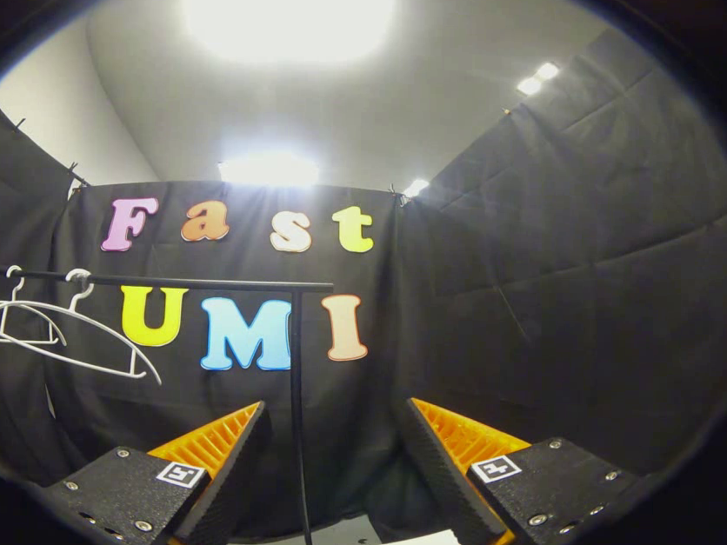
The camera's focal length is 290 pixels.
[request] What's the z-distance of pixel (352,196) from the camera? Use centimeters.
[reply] 142.0 cm
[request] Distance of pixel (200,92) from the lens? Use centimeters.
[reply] 152.9 cm
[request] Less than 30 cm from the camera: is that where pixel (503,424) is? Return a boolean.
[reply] False
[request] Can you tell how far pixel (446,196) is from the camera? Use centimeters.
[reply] 105.3 cm
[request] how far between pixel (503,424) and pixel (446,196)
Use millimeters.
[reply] 922 mm
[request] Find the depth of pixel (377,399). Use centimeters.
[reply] 104.3 cm
